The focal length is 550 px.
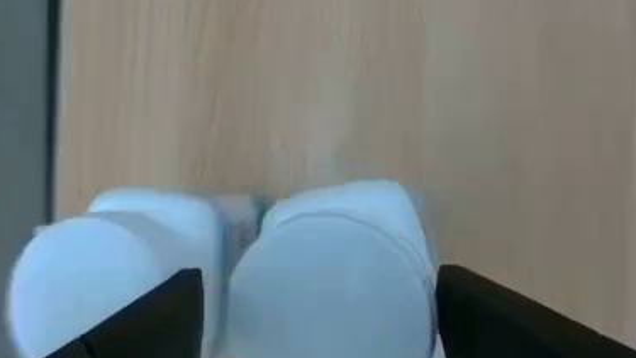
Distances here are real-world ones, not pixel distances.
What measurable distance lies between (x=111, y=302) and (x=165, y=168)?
0.095 metres

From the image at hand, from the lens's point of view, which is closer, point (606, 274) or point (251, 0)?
point (606, 274)

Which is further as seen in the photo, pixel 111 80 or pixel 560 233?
pixel 111 80

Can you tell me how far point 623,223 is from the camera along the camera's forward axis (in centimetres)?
17.0

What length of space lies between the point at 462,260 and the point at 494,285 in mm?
81

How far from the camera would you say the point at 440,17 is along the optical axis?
0.181 metres

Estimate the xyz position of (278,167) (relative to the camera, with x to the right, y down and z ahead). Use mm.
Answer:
(-14, -4, 189)

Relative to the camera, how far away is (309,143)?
0.614ft

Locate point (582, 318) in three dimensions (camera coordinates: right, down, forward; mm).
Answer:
(79, 42, 171)

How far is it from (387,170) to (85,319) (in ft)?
0.352

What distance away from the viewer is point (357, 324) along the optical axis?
10.3cm

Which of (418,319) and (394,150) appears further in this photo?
(394,150)

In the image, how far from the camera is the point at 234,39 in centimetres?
19.3

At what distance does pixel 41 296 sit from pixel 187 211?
3.6 cm

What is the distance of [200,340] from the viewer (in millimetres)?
98

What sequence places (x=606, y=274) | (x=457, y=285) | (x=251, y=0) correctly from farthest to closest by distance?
(x=251, y=0)
(x=606, y=274)
(x=457, y=285)

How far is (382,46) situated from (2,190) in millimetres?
1289

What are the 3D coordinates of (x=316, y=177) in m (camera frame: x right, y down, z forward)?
(-0.001, 0.000, 0.187)

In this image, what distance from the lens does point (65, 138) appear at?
0.669ft

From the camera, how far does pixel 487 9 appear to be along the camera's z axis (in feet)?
0.585

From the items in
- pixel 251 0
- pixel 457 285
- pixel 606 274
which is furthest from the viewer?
pixel 251 0

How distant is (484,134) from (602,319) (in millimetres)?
65

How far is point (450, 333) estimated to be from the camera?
10.1 cm
